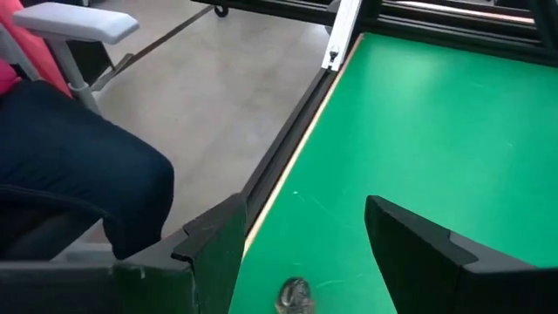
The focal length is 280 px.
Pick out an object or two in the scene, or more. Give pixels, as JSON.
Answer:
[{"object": "chair armrest", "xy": [74, 22]}]

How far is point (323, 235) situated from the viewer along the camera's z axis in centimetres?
19.7

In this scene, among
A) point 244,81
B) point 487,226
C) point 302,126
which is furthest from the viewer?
point 244,81

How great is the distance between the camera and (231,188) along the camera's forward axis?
1083 mm

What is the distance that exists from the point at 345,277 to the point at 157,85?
1646 millimetres

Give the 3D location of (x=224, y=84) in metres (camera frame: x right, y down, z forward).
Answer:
(-0.316, -0.414, 1.572)

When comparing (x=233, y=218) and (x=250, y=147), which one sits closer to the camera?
(x=233, y=218)

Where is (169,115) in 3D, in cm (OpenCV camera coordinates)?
(-55.1, -21.1, 138.9)

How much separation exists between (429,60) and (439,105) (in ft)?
0.281

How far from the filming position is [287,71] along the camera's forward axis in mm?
1644

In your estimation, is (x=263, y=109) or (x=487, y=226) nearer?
(x=487, y=226)

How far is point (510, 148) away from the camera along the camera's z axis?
0.243m

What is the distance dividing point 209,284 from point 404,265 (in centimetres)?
5.2

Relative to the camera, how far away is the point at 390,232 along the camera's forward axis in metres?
0.084

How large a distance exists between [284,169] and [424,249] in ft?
0.569

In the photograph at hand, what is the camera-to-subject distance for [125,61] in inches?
67.26

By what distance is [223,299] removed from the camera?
0.260 feet

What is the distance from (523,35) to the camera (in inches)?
13.19
